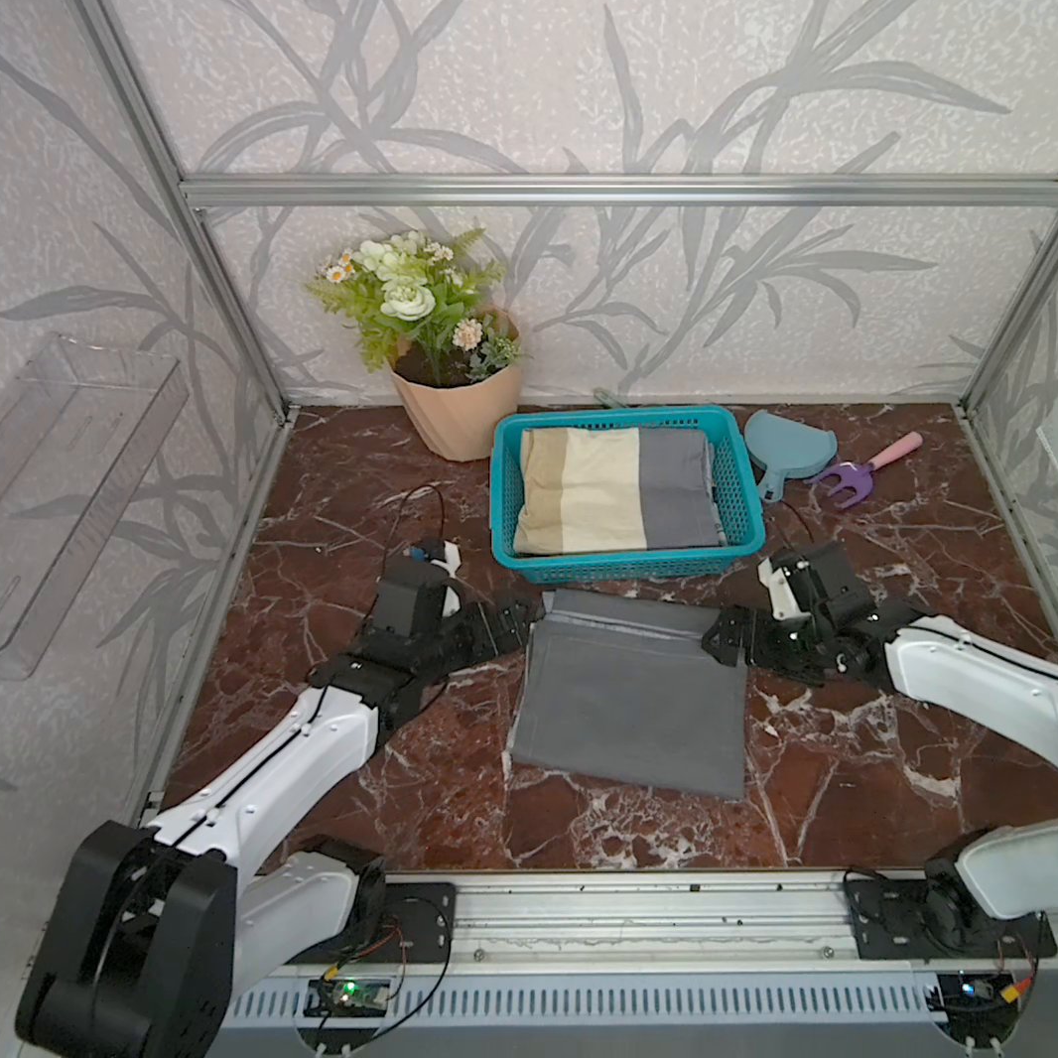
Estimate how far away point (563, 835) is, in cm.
81.2
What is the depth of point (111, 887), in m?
0.413
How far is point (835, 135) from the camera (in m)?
0.933
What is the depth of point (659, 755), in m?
0.842
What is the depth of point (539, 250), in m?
1.060
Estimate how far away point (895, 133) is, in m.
0.936
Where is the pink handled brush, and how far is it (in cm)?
(910, 442), 116.6 cm
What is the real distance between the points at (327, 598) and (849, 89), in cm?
94.0
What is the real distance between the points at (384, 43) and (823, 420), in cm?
83.3
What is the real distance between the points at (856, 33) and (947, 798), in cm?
88.7
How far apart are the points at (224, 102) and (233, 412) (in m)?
0.457
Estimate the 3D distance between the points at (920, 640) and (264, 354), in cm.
104.4
